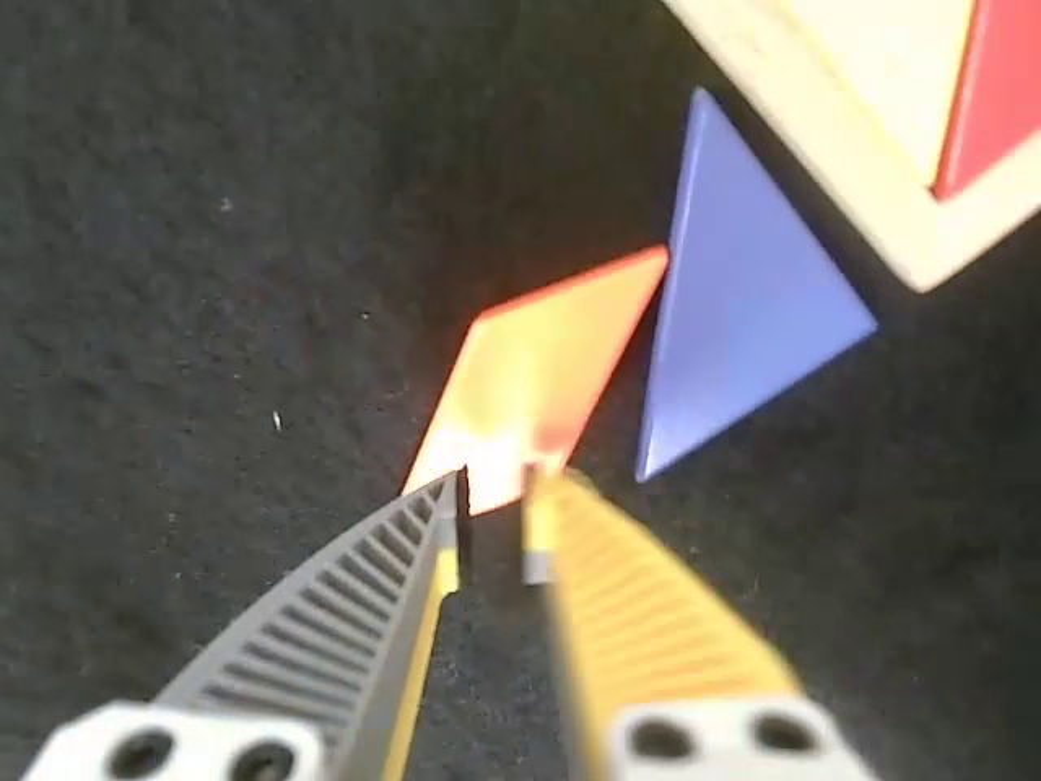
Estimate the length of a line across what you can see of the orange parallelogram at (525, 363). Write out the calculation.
True size ≈ 2.7 cm
Endpoints: (466, 333), (598, 401)
Apparent size = √((598 - 466)² + (401 - 333)²) = 148 px
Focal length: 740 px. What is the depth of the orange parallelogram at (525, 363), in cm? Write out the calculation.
Depth = focal length · true size / apparent size = 740 · 2.7 / 148 = 13.5 cm
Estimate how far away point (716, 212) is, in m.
0.122
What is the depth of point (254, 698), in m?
0.079
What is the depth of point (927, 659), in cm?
14.9
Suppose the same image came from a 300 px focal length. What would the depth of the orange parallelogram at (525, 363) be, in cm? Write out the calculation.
Depth = focal length · true size / apparent size = 300 · 2.7 / 148 = 5.5 cm
